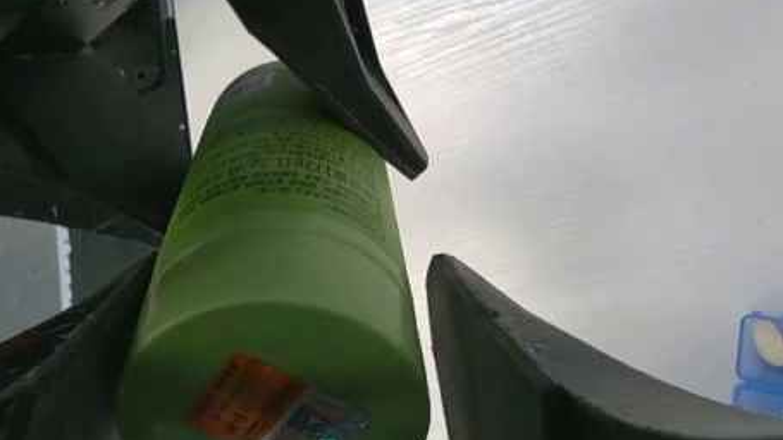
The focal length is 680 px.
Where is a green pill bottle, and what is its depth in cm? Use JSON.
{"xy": [272, 396], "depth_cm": 10.1}
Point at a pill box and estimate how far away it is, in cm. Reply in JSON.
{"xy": [758, 372], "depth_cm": 27.2}
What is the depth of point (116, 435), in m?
0.108
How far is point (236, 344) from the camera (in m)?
0.096
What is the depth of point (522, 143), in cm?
34.4
